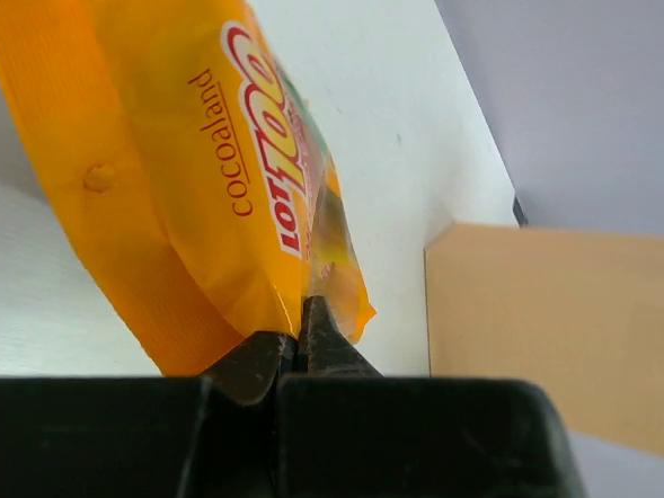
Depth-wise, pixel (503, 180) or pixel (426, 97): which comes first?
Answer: Pixel (426, 97).
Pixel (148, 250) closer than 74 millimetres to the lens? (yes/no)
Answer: No.
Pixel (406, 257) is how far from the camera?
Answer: Approximately 507 millimetres.
